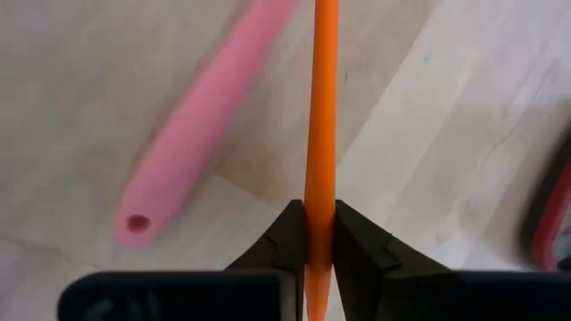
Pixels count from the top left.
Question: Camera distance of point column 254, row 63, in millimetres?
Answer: about 108 mm

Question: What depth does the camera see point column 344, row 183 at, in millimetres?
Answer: about 141 mm

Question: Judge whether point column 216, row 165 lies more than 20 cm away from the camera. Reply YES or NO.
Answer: NO

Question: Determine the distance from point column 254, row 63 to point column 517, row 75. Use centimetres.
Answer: about 18.1 cm

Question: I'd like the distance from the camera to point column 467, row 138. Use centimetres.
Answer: about 17.8 cm

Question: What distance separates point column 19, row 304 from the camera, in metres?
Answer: about 0.091 m

